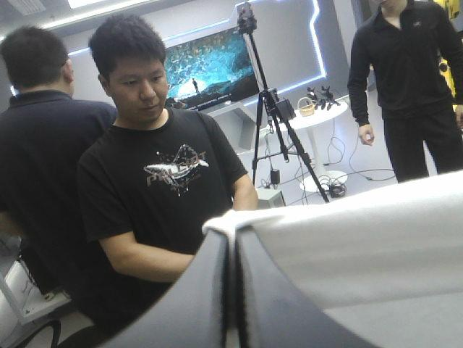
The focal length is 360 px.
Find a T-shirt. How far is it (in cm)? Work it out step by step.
Pixel: (155, 184)
Edge pixels: (152, 245), (170, 109)
Size in the image = sqrt((170 - 152)^2 + (245 - 109)^2) = 137 px
Physical size ≈ 33.5 cm
Depth = focal length * physical size / size in the image = 360 * 33.5 / 137 = 88.0 cm
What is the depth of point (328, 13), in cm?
417.7
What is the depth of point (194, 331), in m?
0.063
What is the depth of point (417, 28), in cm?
146.2
